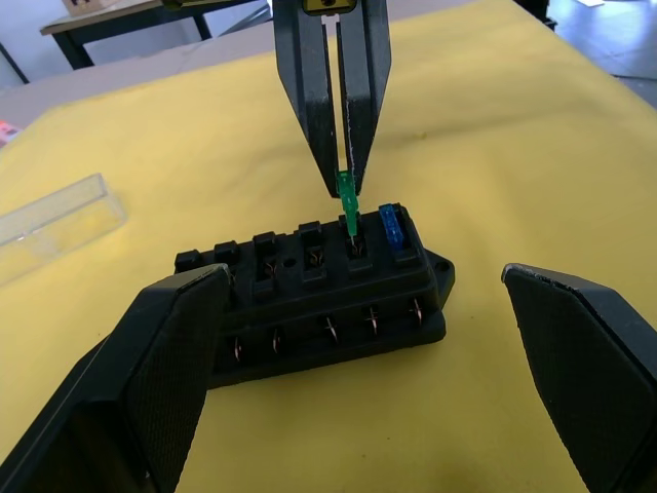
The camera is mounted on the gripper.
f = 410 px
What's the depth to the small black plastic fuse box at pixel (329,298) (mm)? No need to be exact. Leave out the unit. 129
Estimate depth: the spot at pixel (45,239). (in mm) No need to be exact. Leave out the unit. 220
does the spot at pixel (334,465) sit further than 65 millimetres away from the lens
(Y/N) Y
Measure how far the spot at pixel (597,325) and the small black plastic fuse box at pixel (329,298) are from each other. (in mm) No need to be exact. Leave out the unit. 77
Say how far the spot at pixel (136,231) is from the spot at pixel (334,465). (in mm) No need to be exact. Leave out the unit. 173
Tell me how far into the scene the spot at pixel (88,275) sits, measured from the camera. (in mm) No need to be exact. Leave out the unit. 207
